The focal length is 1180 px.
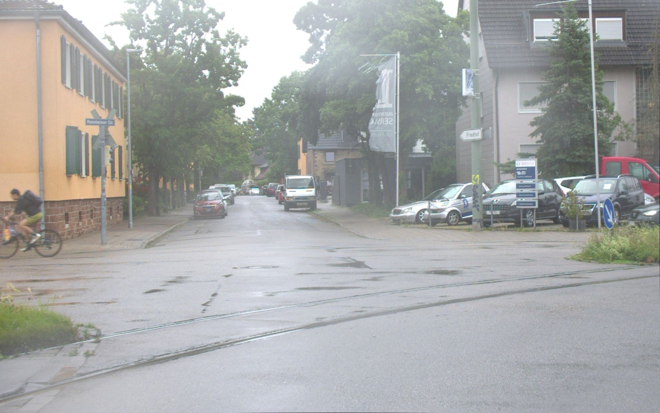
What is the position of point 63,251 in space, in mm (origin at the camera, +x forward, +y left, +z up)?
(29166, 6549, -1209)

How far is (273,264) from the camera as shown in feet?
74.9

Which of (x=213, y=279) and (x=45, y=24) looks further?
(x=45, y=24)

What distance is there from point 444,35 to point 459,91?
8.35 feet

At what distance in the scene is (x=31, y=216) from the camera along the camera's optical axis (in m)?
28.8

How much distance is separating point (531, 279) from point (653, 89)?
36888 mm

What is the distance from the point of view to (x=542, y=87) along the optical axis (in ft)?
181

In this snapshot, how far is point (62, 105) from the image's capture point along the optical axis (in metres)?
34.4

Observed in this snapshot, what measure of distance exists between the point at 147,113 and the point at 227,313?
4495cm

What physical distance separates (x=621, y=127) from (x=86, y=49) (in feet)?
76.3

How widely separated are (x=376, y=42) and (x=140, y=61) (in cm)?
1321

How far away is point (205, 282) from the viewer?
61.1 ft

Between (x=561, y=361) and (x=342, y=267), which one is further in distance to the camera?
(x=342, y=267)

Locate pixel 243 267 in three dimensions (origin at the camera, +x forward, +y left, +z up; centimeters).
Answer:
(2178, 156, -120)

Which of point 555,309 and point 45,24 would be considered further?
point 45,24

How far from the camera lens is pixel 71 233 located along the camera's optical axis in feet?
115

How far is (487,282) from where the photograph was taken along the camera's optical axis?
18005 millimetres

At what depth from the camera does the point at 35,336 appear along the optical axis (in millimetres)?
11361

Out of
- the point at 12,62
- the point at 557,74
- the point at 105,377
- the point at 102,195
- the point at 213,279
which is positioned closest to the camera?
the point at 105,377

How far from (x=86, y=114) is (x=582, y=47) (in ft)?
72.0

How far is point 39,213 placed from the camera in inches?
1136

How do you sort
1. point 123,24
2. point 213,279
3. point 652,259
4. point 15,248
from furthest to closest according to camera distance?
point 123,24 > point 15,248 > point 652,259 > point 213,279

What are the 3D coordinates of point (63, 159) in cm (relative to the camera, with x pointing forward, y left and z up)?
(3441, 773, 123)
